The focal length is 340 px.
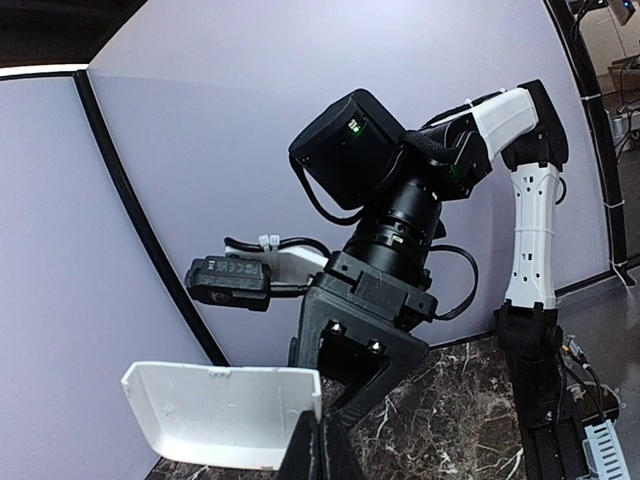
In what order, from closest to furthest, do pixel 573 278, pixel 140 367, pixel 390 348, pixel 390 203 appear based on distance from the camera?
pixel 140 367 → pixel 390 348 → pixel 390 203 → pixel 573 278

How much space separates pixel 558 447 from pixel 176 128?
90.9 centimetres

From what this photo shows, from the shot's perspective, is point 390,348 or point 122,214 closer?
point 390,348

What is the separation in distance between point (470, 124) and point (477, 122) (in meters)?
0.015

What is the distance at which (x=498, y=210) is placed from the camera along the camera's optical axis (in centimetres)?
56.9

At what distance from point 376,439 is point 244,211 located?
1.728 feet

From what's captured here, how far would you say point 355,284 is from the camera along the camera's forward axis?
0.175 metres

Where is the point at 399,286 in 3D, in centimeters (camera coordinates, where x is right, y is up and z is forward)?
(4.6, -2.4, 17.5)

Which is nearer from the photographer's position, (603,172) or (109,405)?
(603,172)

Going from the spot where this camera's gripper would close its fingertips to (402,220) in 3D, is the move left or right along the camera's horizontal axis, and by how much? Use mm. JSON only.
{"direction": "right", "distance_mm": 58}

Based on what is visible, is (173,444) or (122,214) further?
(122,214)

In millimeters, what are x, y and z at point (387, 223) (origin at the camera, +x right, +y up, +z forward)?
(51, 12, 229)

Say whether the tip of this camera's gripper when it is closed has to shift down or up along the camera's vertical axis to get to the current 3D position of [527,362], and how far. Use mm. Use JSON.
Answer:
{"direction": "down", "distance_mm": 118}

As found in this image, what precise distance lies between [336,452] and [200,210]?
770 millimetres

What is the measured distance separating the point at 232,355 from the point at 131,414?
35.4 centimetres

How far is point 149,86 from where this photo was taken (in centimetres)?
68.8

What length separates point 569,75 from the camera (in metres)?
0.432

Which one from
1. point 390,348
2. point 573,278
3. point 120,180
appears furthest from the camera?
point 120,180

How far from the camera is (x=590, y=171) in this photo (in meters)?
0.480

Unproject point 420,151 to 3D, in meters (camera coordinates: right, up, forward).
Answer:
(0.078, 0.064, 0.231)

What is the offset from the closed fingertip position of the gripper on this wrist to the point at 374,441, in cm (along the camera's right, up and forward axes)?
(9.8, -26.5, 38.5)

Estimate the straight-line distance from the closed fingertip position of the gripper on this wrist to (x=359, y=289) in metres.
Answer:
0.087

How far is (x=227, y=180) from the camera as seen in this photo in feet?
2.378

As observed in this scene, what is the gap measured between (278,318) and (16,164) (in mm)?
718

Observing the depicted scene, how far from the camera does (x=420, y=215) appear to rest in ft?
0.752

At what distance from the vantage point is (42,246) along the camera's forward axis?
1.864 ft

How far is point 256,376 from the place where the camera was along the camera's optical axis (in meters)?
0.085
